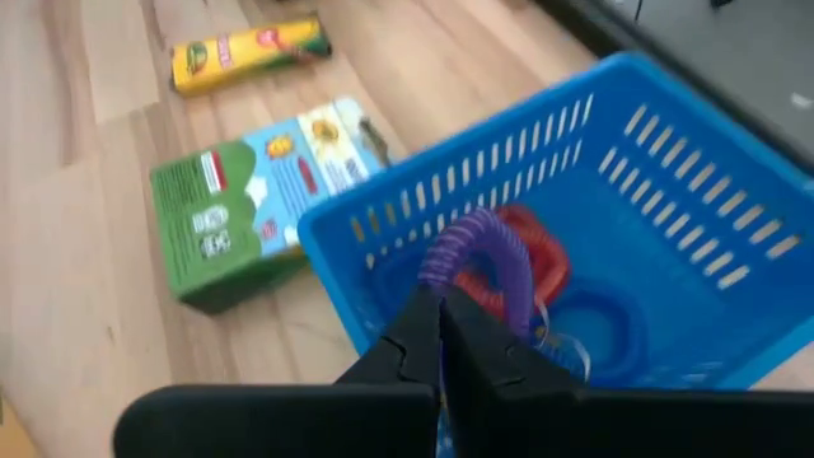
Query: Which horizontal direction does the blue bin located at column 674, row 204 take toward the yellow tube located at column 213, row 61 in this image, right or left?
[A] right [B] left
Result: B
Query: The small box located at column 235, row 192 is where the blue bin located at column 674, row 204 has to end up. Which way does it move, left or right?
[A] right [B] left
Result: B
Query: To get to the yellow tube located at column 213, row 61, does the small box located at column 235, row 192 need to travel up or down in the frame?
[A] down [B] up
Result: B
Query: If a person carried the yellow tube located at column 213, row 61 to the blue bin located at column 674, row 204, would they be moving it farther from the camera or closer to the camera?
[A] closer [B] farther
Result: A
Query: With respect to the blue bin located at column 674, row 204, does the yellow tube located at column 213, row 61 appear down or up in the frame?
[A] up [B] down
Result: A
